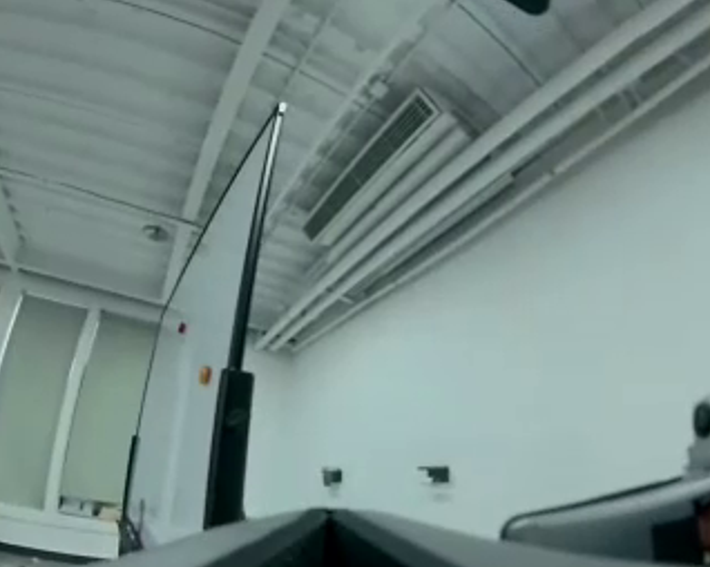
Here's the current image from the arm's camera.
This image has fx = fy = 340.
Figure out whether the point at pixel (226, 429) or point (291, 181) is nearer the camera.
The point at pixel (226, 429).
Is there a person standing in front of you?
No, nobody is visible.
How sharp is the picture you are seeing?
The picture is somewhat soft and low in detail, with a cool greenish tint.
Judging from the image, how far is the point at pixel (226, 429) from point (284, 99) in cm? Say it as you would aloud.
One hundred eighty-one centimetres.
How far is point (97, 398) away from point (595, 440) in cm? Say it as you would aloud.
Three hundred sixty-nine centimetres.
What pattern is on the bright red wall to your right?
The wall on the right is not red; it is a plain, pale wall with no pattern.
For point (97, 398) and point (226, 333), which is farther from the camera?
Point (97, 398).
